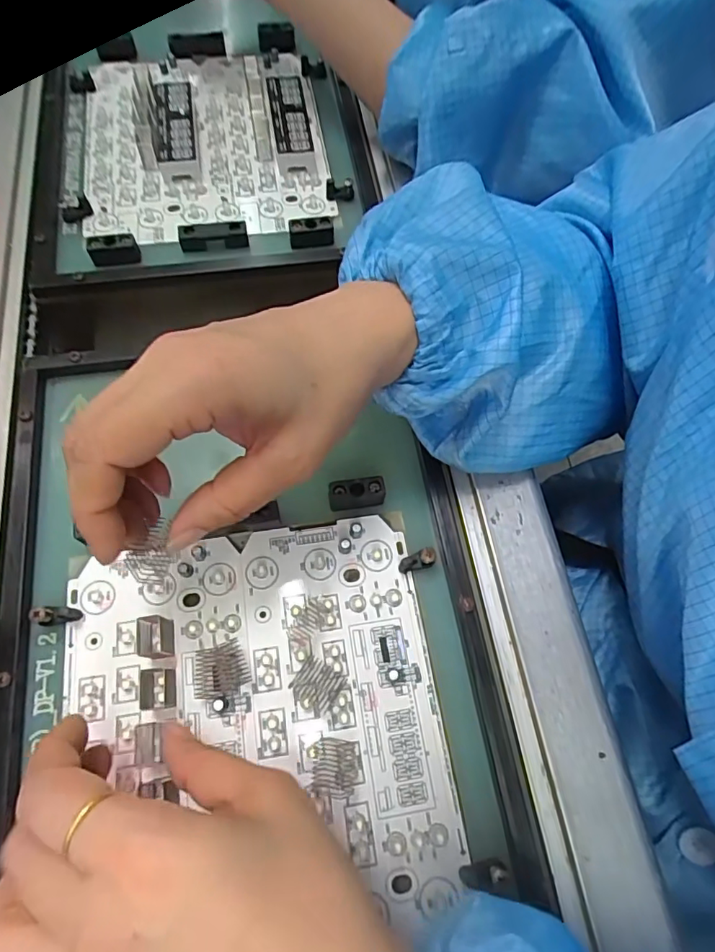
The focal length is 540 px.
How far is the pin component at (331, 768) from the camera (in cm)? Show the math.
Edge pixels: (335, 738), (335, 797)
Actual size ≈ 2.7 cm
Apparent size = 797 - 738 = 59 px
Depth = focal length × actual size / apparent size = 540 × 2.7 / 59 = 24.7 cm
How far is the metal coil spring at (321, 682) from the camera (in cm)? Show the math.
Edge pixels: (329, 665), (303, 709)
Actual size ≈ 2.5 cm
Apparent size = √((329 - 303)² + (709 - 665)²) = 51 px
Depth = focal length × actual size / apparent size = 540 × 2.5 / 51 = 26.5 cm
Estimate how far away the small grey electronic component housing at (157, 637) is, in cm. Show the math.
Edge pixels: (155, 615), (155, 659)
Actual size ≈ 2.2 cm
Apparent size = 659 - 615 = 44 px
Depth = focal length × actual size / apparent size = 540 × 2.2 / 44 = 27.0 cm
